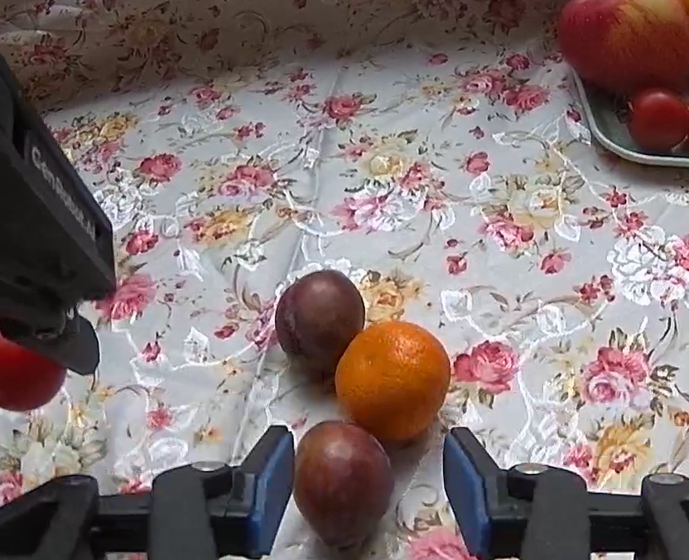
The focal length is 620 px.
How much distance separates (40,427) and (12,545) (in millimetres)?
173

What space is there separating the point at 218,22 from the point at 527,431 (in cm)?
30.7

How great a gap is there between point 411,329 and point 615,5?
19.7cm

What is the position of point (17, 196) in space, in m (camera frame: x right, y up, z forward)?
(-0.053, 0.013, 0.089)

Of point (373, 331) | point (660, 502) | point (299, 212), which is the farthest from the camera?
point (299, 212)

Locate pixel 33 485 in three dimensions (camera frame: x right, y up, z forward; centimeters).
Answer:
(-12.1, -7.9, 20.9)

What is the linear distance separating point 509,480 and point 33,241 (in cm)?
9.3

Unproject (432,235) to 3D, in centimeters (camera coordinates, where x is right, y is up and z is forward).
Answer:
(3.8, 1.9, 26.4)

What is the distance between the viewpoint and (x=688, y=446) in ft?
0.622

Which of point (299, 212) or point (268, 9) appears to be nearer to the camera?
point (299, 212)

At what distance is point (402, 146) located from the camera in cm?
30.4

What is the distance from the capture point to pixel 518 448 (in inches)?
7.87

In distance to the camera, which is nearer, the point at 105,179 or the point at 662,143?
the point at 662,143

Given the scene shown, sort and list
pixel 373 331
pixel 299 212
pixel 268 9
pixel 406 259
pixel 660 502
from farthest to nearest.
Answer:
pixel 268 9 → pixel 299 212 → pixel 406 259 → pixel 373 331 → pixel 660 502

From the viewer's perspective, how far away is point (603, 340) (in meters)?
0.221

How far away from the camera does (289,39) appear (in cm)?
36.9

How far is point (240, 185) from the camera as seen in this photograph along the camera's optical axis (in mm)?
299

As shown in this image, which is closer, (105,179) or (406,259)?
(406,259)

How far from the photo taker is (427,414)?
195 millimetres

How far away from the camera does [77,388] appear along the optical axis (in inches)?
9.23

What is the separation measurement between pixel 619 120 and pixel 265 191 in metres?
0.187

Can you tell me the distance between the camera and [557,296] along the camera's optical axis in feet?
0.778

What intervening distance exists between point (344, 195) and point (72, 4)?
0.228 metres
